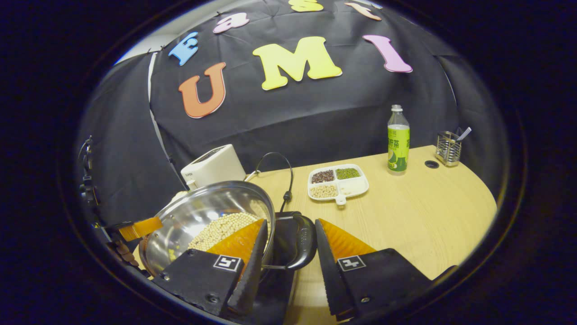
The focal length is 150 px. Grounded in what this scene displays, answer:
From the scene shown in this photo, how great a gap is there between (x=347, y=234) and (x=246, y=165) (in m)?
0.653

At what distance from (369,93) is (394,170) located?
393mm

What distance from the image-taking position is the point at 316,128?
1.916ft

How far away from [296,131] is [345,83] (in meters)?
0.326

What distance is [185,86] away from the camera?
48.4 cm

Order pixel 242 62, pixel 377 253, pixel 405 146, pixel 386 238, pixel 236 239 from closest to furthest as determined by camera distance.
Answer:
1. pixel 377 253
2. pixel 236 239
3. pixel 386 238
4. pixel 405 146
5. pixel 242 62

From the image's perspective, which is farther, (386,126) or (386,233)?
(386,126)

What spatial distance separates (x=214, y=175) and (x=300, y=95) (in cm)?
48.1

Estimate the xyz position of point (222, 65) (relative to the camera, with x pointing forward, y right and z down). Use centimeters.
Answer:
(48.5, -32.6, -56.4)

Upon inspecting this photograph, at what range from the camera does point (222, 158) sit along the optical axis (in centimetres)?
38.9

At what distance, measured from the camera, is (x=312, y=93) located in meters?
0.527

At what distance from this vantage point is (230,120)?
0.604 meters

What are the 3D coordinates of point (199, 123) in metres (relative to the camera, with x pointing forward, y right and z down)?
(0.582, -0.442, -0.238)

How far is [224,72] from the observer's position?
1.660 feet

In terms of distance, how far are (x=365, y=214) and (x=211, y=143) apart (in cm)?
69.9

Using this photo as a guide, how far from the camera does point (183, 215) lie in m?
0.214

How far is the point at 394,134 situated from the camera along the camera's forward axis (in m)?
0.294

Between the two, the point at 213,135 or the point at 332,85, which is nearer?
the point at 332,85

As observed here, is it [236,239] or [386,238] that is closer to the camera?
[236,239]

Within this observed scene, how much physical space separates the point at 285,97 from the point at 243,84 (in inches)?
8.38

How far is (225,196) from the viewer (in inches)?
9.58

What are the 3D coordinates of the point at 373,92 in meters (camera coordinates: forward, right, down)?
(0.468, 0.360, -0.357)

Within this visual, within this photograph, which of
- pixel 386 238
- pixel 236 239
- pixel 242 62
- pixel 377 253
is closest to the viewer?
pixel 377 253
